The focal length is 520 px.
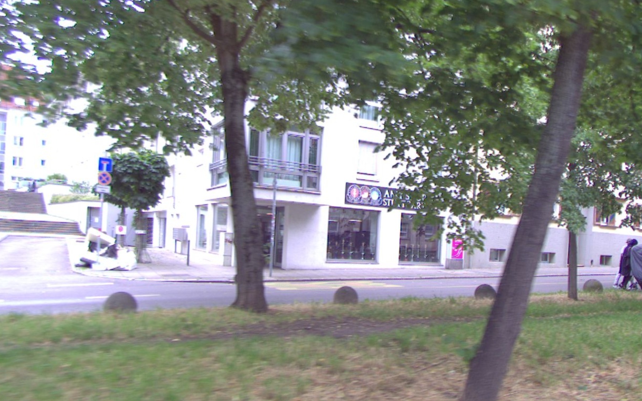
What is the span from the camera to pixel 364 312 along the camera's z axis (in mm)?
7893

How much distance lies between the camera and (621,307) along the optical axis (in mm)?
9523

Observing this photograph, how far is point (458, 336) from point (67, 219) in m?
37.9

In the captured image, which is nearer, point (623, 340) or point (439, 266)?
point (623, 340)

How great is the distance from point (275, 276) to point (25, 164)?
75272 mm

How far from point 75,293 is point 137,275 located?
3.97 metres

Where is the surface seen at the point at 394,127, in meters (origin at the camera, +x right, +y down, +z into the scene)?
(1.22, -1.15, 8.64)

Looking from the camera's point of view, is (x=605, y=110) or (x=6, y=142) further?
(x=6, y=142)

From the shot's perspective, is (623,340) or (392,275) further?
(392,275)

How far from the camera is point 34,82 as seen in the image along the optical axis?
20.0 feet

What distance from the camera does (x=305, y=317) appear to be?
289 inches

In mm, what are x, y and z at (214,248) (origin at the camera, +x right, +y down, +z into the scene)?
(-4449, 1976, 22098)

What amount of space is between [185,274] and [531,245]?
13.5m

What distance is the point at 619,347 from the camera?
5.56 m

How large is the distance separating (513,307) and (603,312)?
5.44 meters

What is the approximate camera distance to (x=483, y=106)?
4.88 metres

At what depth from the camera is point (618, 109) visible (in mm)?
5334

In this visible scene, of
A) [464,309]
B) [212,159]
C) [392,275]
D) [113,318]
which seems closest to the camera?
[113,318]

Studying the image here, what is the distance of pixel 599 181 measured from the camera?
10.8m

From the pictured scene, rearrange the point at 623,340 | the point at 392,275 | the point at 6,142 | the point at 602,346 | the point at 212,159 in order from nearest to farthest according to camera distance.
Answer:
the point at 602,346, the point at 623,340, the point at 392,275, the point at 212,159, the point at 6,142

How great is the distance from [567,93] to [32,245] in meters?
26.2

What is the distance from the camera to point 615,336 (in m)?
6.03

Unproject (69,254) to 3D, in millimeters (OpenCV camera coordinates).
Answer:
(-9845, 2092, 21100)
